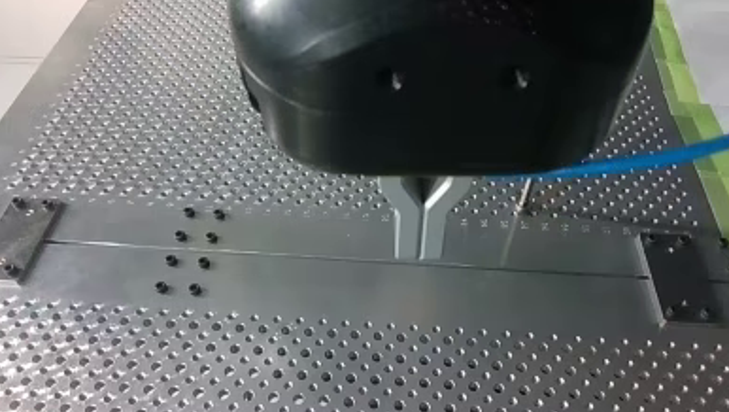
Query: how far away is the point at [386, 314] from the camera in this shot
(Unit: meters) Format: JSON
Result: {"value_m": 0.50}
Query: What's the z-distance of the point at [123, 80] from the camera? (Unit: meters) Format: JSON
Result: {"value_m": 0.73}
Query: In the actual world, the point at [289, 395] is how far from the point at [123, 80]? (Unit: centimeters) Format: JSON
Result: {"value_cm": 47}
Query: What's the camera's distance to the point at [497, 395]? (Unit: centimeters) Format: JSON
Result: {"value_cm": 45}
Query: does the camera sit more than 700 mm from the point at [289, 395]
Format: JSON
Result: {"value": false}
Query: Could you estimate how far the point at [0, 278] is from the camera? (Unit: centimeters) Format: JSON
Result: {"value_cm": 52}
